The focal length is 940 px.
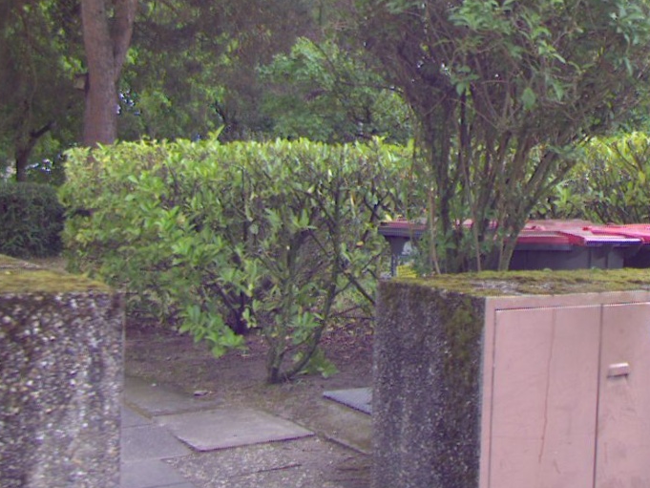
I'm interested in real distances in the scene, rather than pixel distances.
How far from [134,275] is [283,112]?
337 centimetres

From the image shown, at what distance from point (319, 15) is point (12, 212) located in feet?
41.6

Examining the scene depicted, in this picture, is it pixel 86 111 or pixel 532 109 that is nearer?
pixel 532 109

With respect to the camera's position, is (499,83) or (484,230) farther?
(484,230)

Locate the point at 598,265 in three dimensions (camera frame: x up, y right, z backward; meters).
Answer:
(-0.09, 1.18, -4.05)

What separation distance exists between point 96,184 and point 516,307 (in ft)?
18.1

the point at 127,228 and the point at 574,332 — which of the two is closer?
the point at 574,332

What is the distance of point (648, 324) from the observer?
354cm

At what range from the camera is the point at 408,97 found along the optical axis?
4.05 meters

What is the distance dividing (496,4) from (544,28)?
62 cm

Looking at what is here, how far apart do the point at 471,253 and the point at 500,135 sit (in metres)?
0.58

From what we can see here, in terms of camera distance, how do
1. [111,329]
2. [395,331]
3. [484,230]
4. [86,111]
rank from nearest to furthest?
[395,331], [484,230], [111,329], [86,111]

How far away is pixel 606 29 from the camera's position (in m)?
3.50

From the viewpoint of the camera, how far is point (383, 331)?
3.51 meters

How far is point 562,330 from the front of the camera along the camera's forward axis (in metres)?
3.30

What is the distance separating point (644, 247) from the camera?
4.61 meters

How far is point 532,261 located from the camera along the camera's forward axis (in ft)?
14.5

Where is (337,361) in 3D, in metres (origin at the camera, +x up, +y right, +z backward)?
(-0.79, 0.09, -6.66)

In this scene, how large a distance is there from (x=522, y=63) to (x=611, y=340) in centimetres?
106

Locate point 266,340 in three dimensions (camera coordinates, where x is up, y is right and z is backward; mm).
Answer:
(-630, -396, -6447)

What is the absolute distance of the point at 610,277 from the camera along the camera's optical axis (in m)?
3.57

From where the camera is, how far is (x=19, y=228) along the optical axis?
51.0 feet

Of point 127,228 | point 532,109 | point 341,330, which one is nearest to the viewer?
point 532,109
